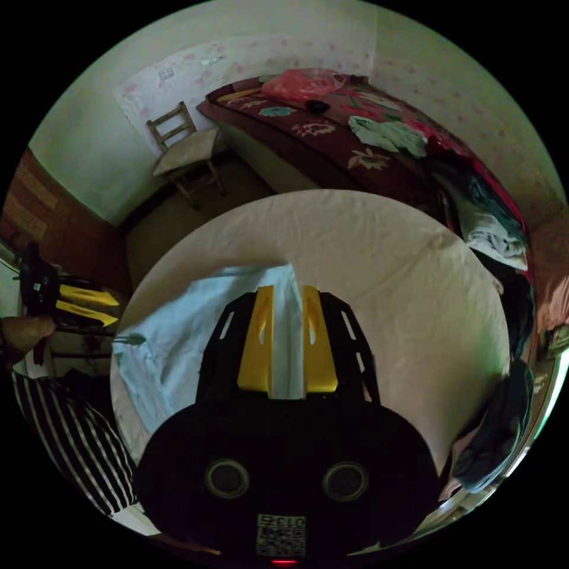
Input: What is the distance between the camera and point x=188, y=267? In mm, please.
Output: 284 mm.
Input: I'd like the distance from the camera to point x=420, y=193. In mm, please.
Output: 344 mm.
Input: Range to point x=293, y=243? In mm, please.
Output: 276 mm.
